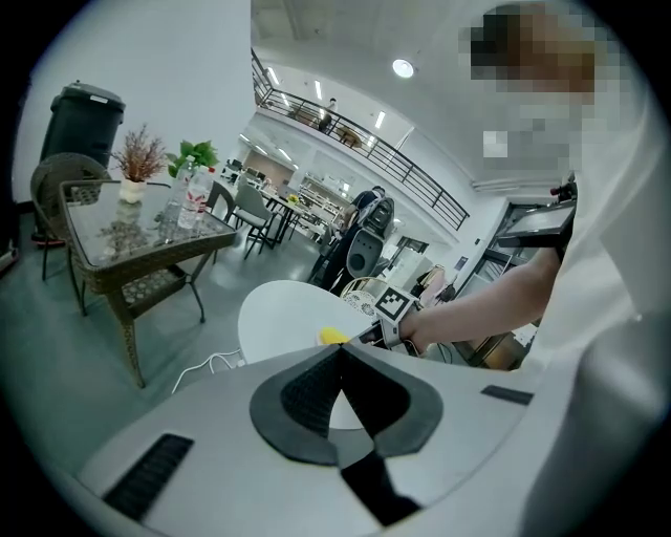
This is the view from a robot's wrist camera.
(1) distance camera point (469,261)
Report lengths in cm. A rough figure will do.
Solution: Maybe 385 cm.
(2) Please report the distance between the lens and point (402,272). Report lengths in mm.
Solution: 5187 mm from the camera.
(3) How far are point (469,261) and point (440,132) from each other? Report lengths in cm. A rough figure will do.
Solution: Straight line: 403 cm.
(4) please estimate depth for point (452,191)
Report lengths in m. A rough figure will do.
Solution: 4.31 m from the camera.
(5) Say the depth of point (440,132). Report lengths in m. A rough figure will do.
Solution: Around 3.45 m.
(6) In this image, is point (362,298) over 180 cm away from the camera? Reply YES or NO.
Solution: NO.
